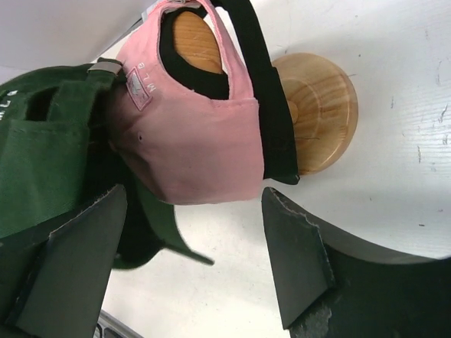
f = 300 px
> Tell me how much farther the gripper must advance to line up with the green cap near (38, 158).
~1.8 centimeters
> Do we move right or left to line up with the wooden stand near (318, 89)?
right
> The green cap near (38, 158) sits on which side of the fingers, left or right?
left
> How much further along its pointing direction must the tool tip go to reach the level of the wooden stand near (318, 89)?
~20.3 centimeters
